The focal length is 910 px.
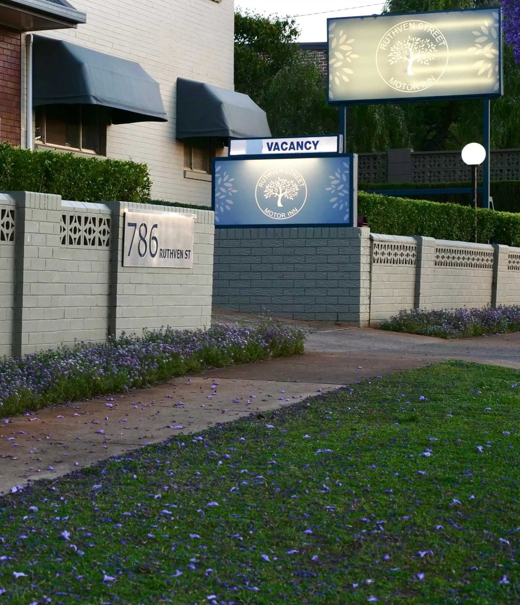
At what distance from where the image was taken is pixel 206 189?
21.6 m

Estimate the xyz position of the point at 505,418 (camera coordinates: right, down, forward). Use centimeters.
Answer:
(197, 93, 734)

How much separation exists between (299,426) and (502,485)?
205 cm

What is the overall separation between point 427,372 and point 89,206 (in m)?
4.12

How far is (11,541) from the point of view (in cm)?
429

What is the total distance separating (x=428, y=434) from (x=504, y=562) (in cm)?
256

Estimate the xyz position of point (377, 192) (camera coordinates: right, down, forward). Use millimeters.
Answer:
(3387, -3175, 26438)

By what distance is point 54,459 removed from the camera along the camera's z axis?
6004 mm

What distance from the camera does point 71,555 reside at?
4.12 m

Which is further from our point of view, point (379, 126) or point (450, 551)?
point (379, 126)

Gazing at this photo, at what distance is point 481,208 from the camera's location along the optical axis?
2130 cm

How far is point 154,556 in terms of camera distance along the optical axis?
4129 millimetres

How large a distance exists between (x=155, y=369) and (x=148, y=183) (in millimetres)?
3342

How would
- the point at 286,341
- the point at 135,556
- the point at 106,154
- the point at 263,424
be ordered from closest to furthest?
the point at 135,556
the point at 263,424
the point at 286,341
the point at 106,154

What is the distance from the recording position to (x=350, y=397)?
27.2 feet

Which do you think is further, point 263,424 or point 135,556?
point 263,424

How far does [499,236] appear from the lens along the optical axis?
72.4 ft

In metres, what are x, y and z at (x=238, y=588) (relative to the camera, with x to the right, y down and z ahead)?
(-0.09, 1.18, 3.78)

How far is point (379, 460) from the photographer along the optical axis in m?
5.87

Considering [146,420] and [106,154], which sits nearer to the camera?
[146,420]

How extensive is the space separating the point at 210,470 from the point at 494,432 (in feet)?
7.64

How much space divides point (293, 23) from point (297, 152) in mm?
20268

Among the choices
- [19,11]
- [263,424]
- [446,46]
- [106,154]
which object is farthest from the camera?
[446,46]
